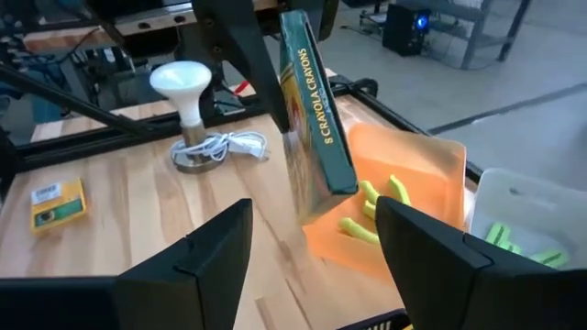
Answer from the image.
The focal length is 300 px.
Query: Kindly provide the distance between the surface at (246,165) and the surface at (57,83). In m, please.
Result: ~1.48 meters
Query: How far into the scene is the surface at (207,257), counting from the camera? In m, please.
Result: ~0.07 meters
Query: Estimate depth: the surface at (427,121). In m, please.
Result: ~2.27 meters
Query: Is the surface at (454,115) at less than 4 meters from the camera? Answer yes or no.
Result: yes
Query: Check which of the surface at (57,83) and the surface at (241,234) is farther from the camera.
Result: the surface at (57,83)
